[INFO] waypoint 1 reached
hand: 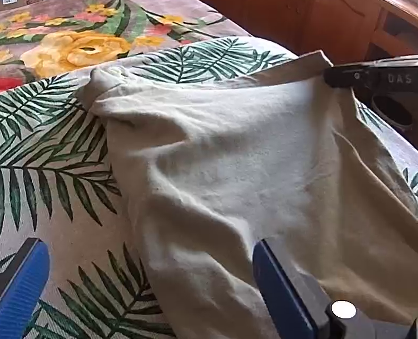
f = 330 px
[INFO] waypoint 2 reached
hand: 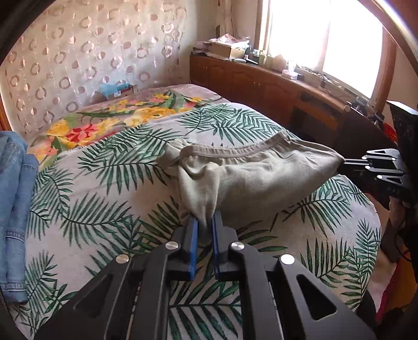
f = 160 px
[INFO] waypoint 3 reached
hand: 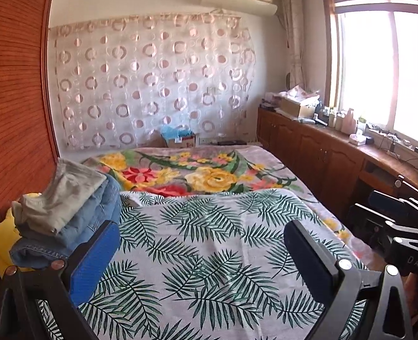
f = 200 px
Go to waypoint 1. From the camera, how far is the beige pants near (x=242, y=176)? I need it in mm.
Roughly 196 millimetres.
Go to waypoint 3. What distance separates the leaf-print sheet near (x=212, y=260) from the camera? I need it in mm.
Roughly 366 millimetres.
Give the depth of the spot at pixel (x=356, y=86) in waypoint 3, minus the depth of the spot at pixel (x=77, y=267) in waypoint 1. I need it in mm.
1236 millimetres.
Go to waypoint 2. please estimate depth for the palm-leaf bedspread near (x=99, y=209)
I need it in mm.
Roughly 165 millimetres.
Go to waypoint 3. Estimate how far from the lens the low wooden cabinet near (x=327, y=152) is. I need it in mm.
Roughly 1388 millimetres.
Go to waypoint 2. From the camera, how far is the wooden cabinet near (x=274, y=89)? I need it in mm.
Roughly 1116 millimetres.
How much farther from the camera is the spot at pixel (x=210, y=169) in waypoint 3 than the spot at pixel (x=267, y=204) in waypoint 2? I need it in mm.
1140 millimetres.
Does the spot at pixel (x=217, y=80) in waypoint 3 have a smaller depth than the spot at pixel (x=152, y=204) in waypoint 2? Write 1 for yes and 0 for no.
0
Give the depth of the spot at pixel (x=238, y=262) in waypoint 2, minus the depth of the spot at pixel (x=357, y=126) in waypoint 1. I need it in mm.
-175 millimetres.
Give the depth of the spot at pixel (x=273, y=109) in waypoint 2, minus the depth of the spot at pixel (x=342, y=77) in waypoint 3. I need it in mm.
-308 millimetres.
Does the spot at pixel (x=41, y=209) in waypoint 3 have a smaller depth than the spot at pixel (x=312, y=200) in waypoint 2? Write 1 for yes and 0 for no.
0
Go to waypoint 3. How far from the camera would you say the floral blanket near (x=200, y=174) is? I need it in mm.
Roughly 1217 millimetres.
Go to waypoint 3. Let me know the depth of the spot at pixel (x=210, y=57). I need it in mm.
Roughly 1865 millimetres.
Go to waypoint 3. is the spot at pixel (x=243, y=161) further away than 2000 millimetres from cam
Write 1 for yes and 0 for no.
0
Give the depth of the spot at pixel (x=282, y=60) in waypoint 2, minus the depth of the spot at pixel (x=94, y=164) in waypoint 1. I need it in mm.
888 millimetres.
